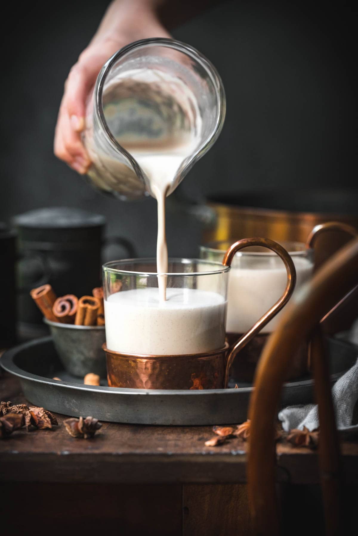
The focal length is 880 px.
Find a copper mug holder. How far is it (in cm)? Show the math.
Position in the image: (195, 363)
Edge pixels: (110, 386), (295, 270)
Apparent size = sqrt((295 - 110)^2 + (386 - 270)^2) = 218 px
Actual size: about 13.8 cm
Distance = focal length * actual size / apparent size = 880 * 13.8 / 218 = 55.7 cm
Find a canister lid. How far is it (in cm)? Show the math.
Position in the image: (58, 218)
Edge pixels: (13, 219), (104, 218)
Apparent size = sqrt((104 - 13)^2 + (219 - 218)^2) = 91 px
Actual size: about 8.4 cm
Distance = focal length * actual size / apparent size = 880 * 8.4 / 91 = 81.2 cm
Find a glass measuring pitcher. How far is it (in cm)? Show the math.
Position in the image: (151, 113)
Edge pixels: (96, 187), (197, 52)
Apparent size = sqrt((197 - 96)^2 + (187 - 52)^2) = 169 px
Actual size: about 12.5 cm
Distance = focal length * actual size / apparent size = 880 * 12.5 / 169 = 65.1 cm
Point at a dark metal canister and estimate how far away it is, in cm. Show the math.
Position in the image: (58, 254)
Edge pixels: (24, 326), (79, 209)
Apparent size = sqrt((79 - 24)^2 + (326 - 209)^2) = 129 px
Actual size: about 11.5 cm
Distance = focal length * actual size / apparent size = 880 * 11.5 / 129 = 78.4 cm
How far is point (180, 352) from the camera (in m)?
0.549
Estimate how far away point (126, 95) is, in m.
0.666
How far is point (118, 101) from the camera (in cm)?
66.5
